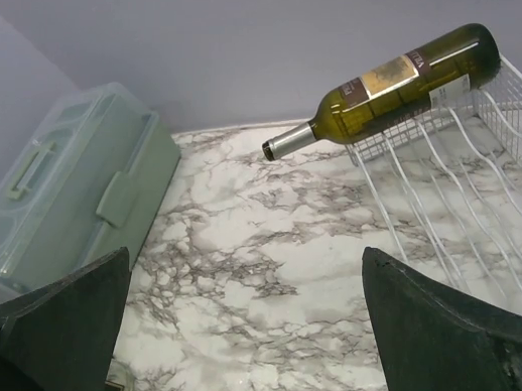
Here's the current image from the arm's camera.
1. What is the depth value of the wine bottle at 460,61?
approximately 44 centimetres
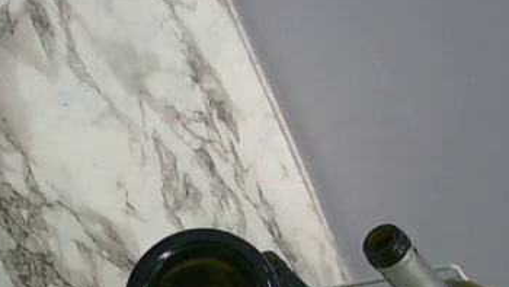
2. What is the depth value of the black cap at 386,244?
approximately 36 centimetres
